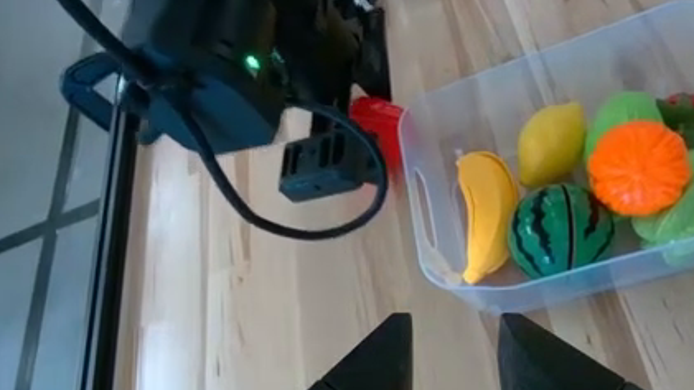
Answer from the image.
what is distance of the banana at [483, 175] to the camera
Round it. I'd say 34 centimetres.
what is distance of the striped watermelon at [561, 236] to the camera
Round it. I'd say 31 centimetres.
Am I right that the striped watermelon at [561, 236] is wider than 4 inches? nope
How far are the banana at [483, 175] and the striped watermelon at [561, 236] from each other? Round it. Somewhere around 7 centimetres.
